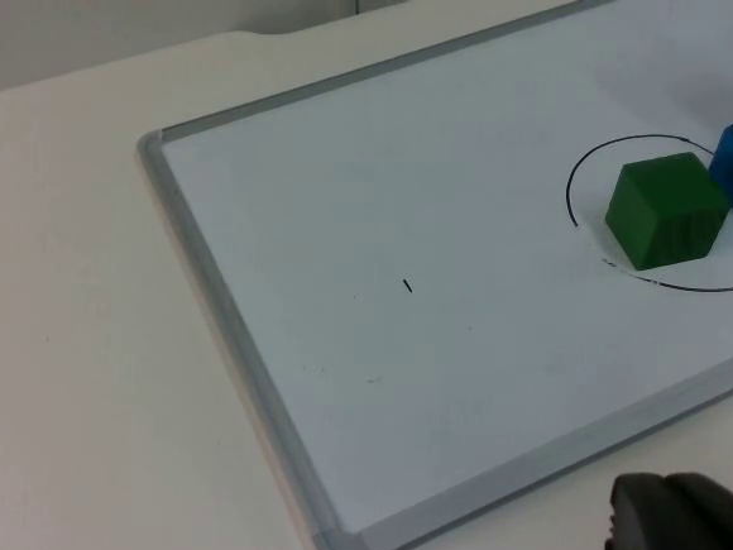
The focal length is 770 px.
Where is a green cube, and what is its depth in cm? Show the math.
Pixel: (666, 214)
Edge pixels: (657, 158), (678, 262)
Apparent size = sqrt((678 - 657)^2 + (262 - 158)^2) = 106 px
Actual size: about 6.9 cm
Distance from the camera = focal length * actual size / apparent size = 770 * 6.9 / 106 = 50.1 cm
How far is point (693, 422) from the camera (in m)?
0.441
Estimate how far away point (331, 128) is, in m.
0.622
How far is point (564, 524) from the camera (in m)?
0.404
